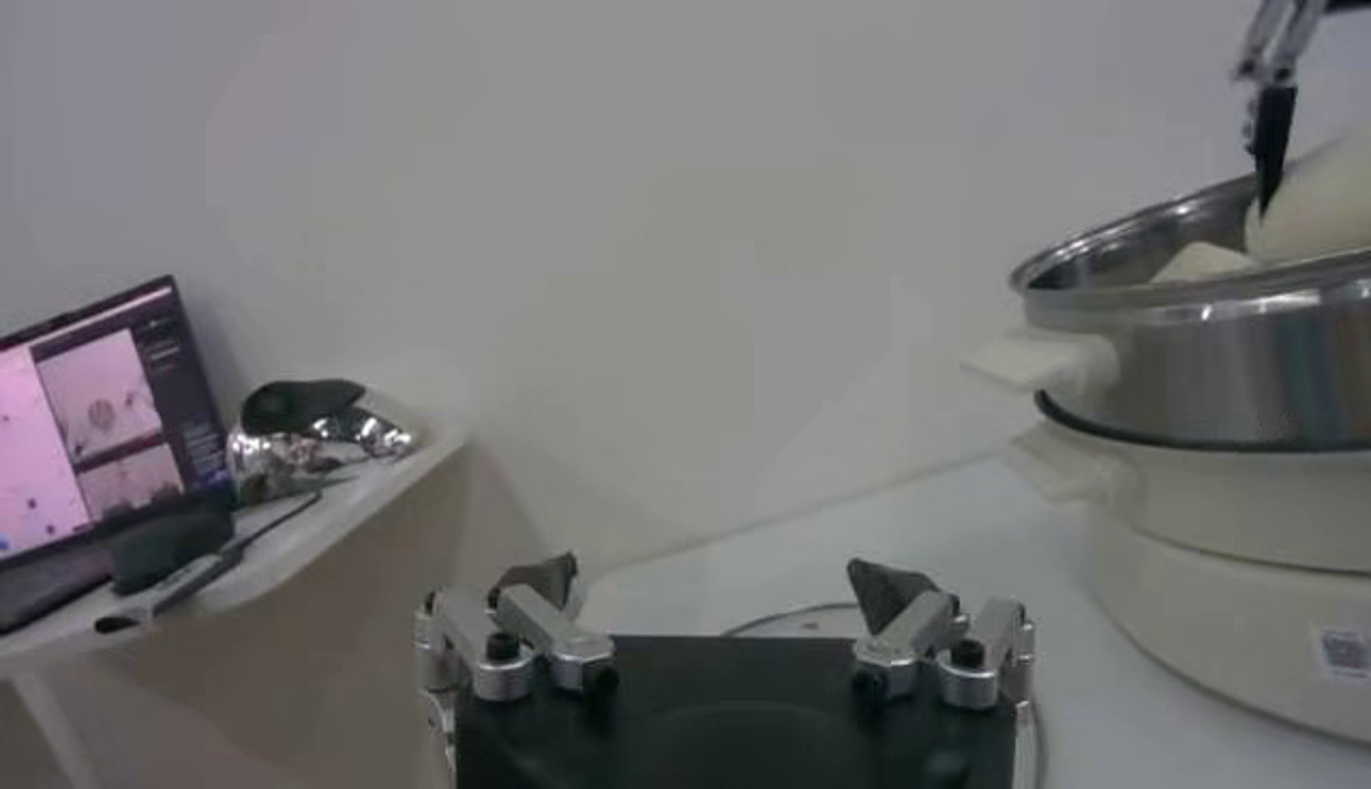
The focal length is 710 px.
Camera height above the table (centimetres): 30.7
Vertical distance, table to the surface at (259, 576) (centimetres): 20.4
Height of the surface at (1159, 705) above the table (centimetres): 0.0
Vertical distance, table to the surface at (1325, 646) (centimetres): 6.9
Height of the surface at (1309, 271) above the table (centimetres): 22.5
